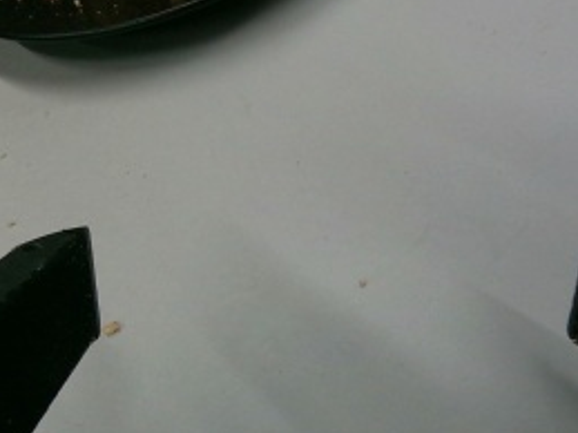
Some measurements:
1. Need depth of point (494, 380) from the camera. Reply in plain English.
About 10.9 cm.
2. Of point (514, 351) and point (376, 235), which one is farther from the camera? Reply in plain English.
Probably point (376, 235).
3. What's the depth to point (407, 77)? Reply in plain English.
The depth is 16.5 cm.
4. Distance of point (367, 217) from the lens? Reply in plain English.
Around 13.8 cm.
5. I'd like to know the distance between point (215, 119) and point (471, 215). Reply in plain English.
Around 9.2 cm.
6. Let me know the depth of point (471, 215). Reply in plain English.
13.2 cm, roughly.
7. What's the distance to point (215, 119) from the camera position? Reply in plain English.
The camera is 17.1 cm from point (215, 119).
